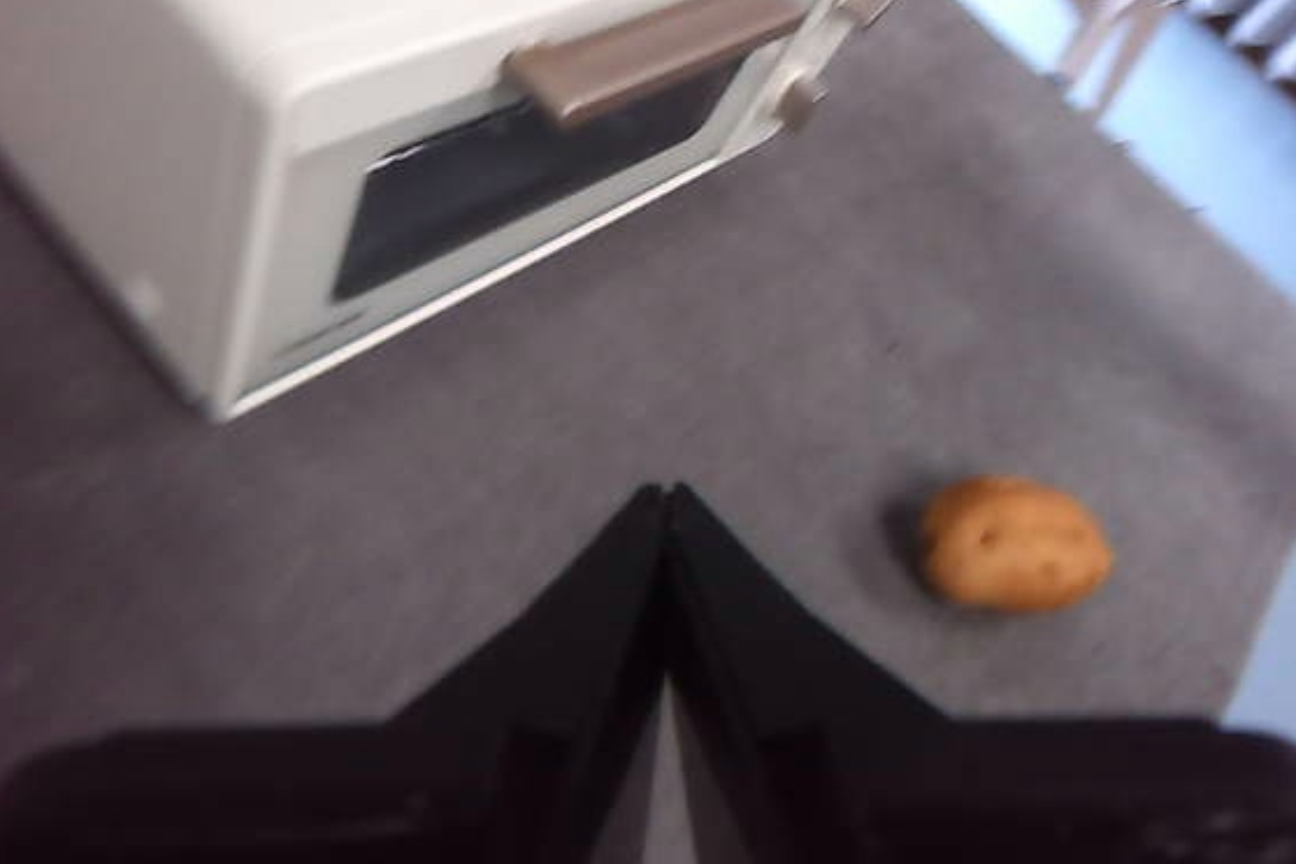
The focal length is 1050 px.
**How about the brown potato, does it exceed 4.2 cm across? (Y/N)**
Y

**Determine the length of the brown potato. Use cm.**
8.9

